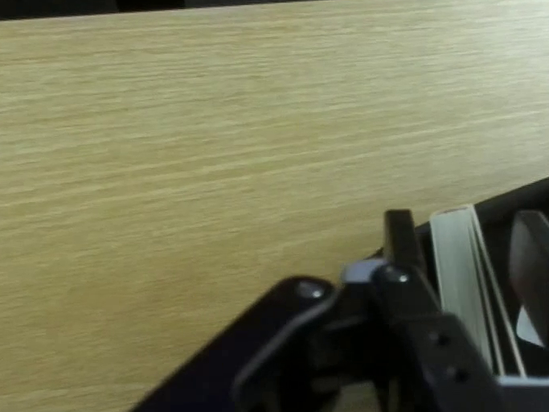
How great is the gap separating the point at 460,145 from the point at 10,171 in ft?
0.665

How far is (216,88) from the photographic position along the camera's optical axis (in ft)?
0.925

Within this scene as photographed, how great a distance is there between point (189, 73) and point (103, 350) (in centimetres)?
12.7

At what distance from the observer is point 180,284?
26.1 cm

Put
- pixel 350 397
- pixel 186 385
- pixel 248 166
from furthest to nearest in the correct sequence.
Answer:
pixel 248 166 > pixel 350 397 > pixel 186 385

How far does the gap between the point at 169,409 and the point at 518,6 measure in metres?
0.292

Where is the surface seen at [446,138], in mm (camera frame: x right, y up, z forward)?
(85, 34, 283)

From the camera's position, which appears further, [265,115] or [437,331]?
[265,115]

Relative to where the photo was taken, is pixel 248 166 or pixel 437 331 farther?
pixel 248 166

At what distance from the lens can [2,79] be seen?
0.912 feet

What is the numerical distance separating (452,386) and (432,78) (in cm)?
23.1

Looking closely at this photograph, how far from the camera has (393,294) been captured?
0.388ft

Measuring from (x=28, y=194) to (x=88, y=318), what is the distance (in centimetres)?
5.9

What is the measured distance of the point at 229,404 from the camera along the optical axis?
3.61 inches

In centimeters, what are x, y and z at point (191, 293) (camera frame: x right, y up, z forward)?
(-3.4, -3.7, 26.0)

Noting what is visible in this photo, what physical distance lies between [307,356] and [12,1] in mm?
1127

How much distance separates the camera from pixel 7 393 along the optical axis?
0.248 m

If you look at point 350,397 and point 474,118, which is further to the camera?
point 474,118

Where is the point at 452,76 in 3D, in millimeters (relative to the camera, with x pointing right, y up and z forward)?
(91, 67, 291)

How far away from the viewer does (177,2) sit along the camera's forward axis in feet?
2.420

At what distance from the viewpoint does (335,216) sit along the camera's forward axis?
10.65 inches

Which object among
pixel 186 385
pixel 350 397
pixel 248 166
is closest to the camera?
pixel 186 385

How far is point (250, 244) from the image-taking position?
26.6 cm
